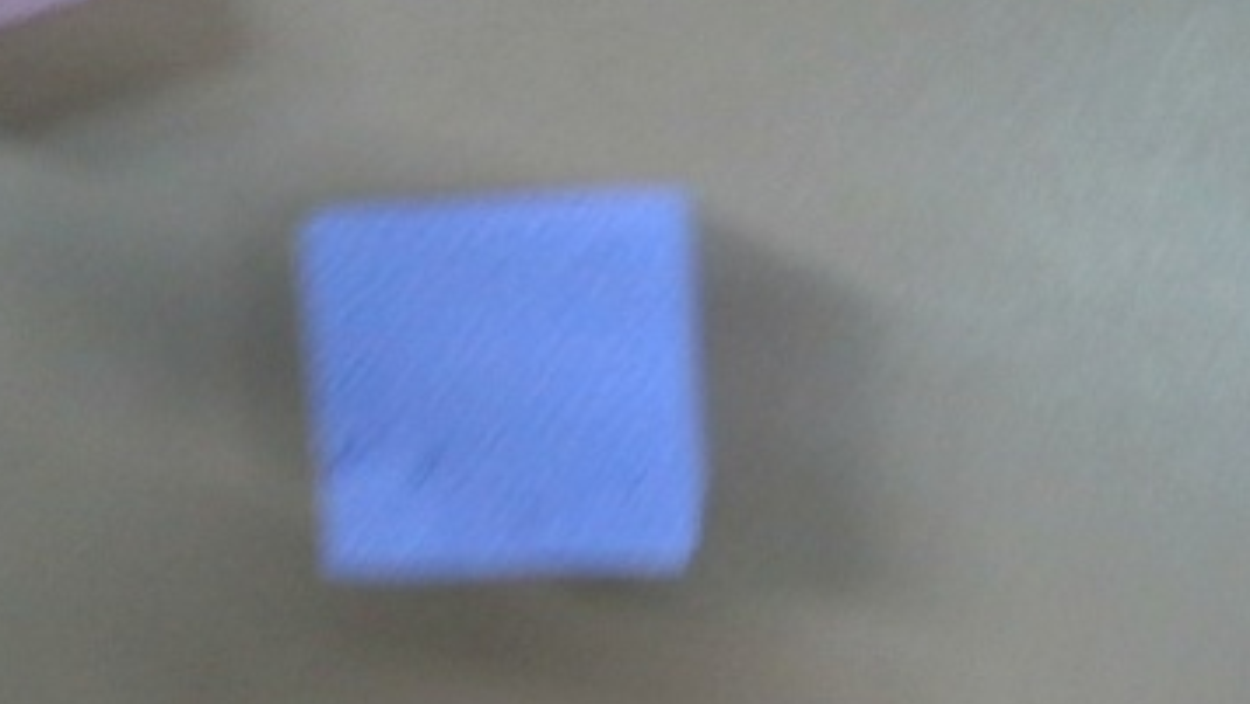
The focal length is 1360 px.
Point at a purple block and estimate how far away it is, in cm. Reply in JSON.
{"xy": [502, 387], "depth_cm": 21.6}
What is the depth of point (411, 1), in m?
0.269
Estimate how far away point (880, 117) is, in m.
0.264
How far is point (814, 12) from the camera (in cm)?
26.2
